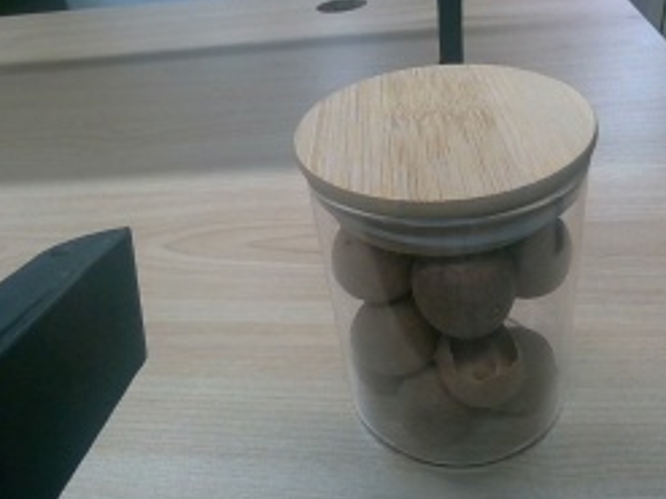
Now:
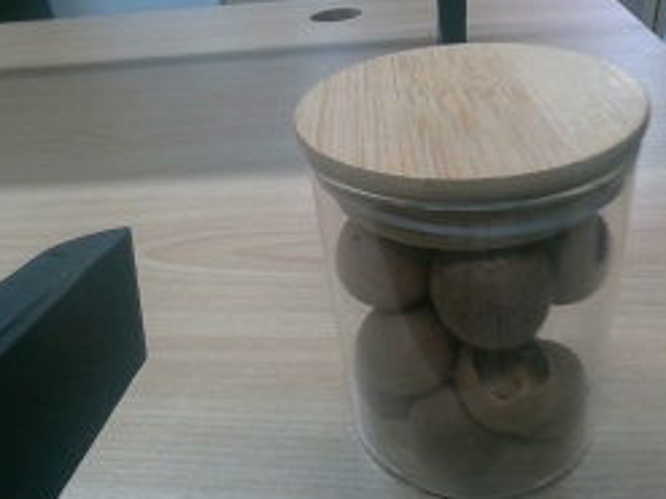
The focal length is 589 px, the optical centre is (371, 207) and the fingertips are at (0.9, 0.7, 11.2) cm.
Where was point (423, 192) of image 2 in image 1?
[398, 211]
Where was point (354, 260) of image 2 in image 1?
[347, 261]
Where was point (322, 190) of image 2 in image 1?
[317, 203]
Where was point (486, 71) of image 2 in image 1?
[462, 95]
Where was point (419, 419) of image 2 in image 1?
[406, 396]
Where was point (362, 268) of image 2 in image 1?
[353, 268]
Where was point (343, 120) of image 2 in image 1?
[335, 143]
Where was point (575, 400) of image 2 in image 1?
[542, 380]
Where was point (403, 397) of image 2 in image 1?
[392, 377]
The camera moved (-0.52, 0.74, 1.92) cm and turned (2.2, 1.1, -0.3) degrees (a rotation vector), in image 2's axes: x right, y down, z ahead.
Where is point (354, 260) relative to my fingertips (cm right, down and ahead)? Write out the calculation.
In image 1: (347, 261)
Lens distortion: small
With the camera's turn undone = (347, 261) rotated by (-2.2, -1.1, 0.3) degrees = (335, 284)
Disparity in y = 284 - 260 = 24 px
Pixels from centre = 284 - 207 = 77 px
Depth = (focal length * move down - pixels from centre * move ahead) / disparity = (589 * 0.74 - 77 * 1.92) / 24 = (435.86 - 147.84) / 24 = 288.02 / 24 = 12.0 cm
Right of the camera = (x - centre x) * depth / focal length = (354 - 371) * 12.0 / 589 = -0.3 cm
Down from the camera = (y - centre y) * depth / focal length = (260 - 207) * 12.0 / 589 = 1.1 cm
From the fingertips = (right, down, depth) - fingertips = (-0.3, 1.1, 12.0) - (0.9, 0.7, 11.2) = (-1.2, 0.4, 0.8) cm
Between the fingers? maybe
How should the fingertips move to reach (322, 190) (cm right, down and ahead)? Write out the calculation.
In image 1: (317, 203)
Lens distortion: small
With the camera's turn undone = (317, 203) rotated by (-2.2, -1.1, 0.3) degrees = (306, 225)
Disparity in y = 225 - 190 = 35 px
Pixels from centre = 225 - 207 = 18 px
Depth = (focal length * move down - pixels from centre * move ahead) / disparity = (589 * 0.74 - 18 * 1.92) / 35 = (435.86 - 34.56) / 35 = 401.3 / 35 = 11.5 cm
Right of the camera = (x - centre x) * depth / focal length = (322 - 371) * 11.5 / 589 = -1.0 cm
Down from the camera = (y - centre y) * depth / focal length = (190 - 207) * 11.5 / 589 = -0.3 cm
From the fingertips = (right, down, depth) - fingertips = (-1.0, -0.3, 11.5) - (0.9, 0.7, 11.2) = (-1.9, -1.0, 0.3) cm
Between the fingers? maybe
